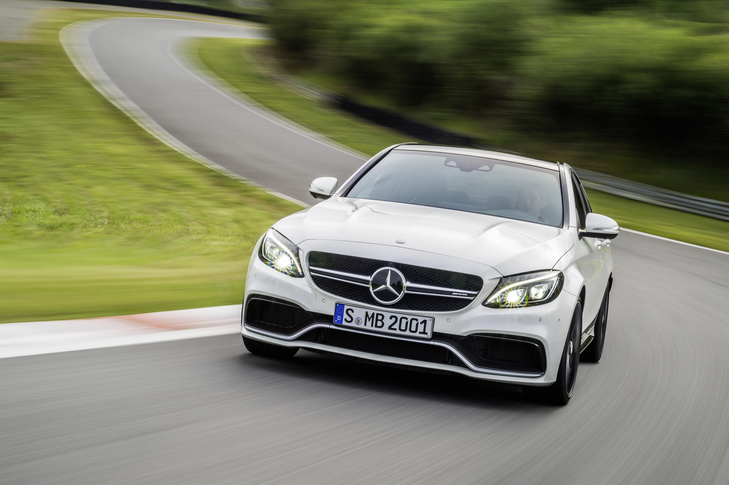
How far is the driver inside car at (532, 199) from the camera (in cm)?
565.2
